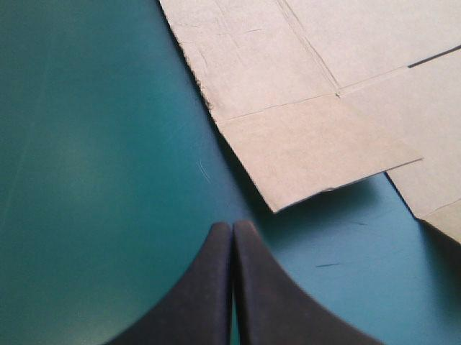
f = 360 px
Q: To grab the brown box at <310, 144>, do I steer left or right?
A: Right.
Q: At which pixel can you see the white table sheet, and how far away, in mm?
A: Can't see any white table sheet.
